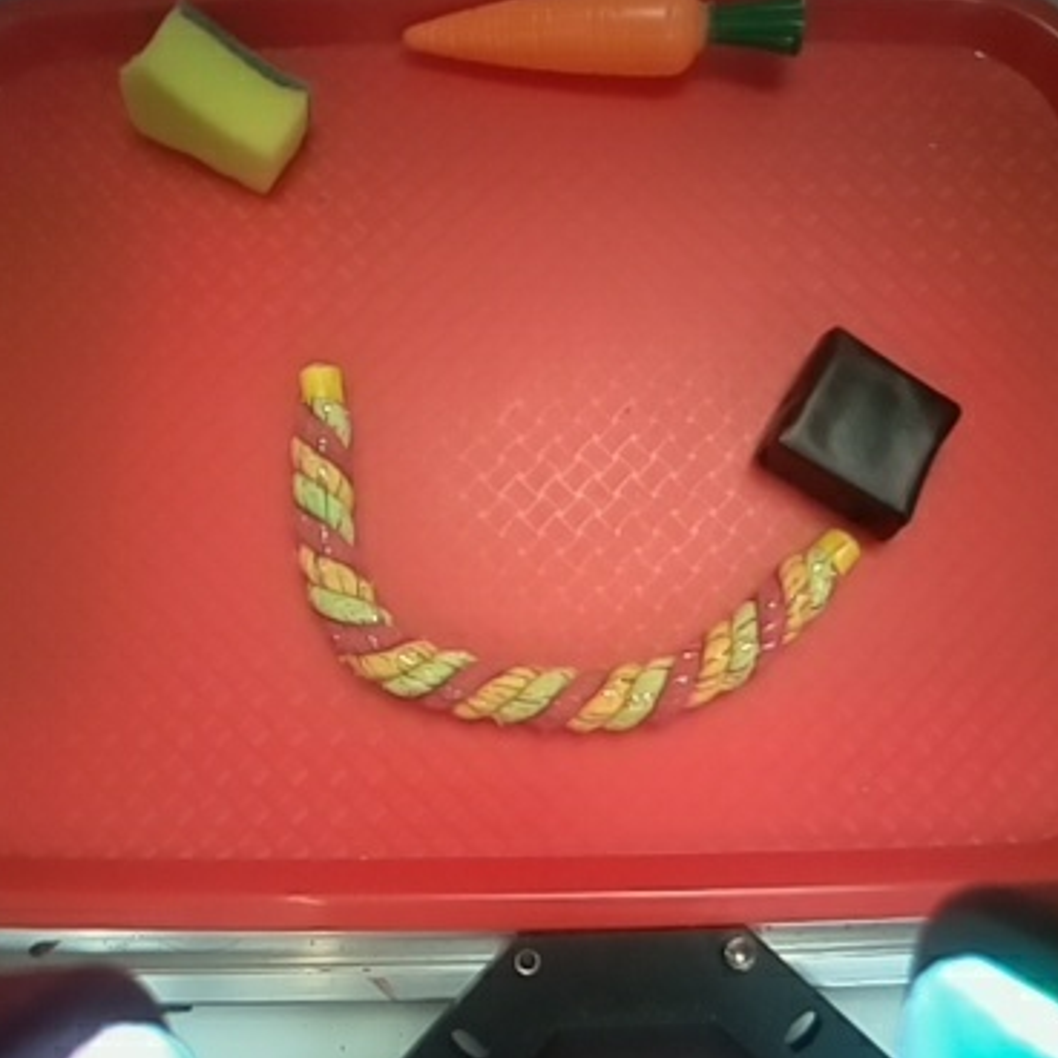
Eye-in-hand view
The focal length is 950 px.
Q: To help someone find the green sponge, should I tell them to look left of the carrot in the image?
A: Yes.
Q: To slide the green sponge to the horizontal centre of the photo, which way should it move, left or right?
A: Right.
